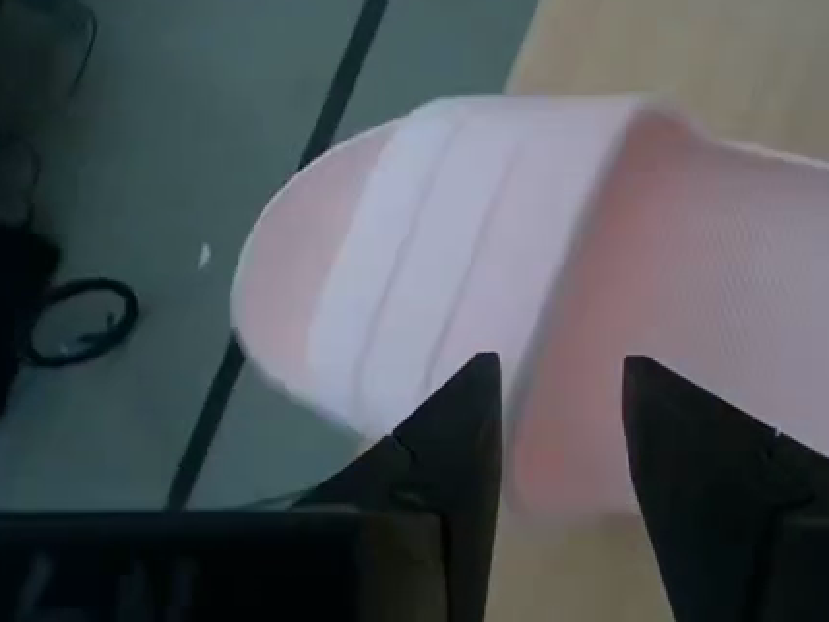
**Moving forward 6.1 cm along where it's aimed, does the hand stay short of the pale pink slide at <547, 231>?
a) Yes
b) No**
b) No

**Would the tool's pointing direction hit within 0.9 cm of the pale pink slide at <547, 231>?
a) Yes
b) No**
b) No

